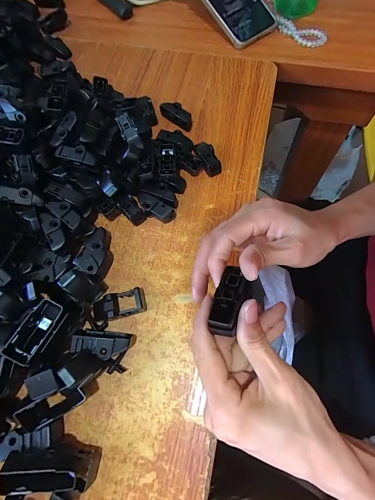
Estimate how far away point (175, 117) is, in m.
0.345
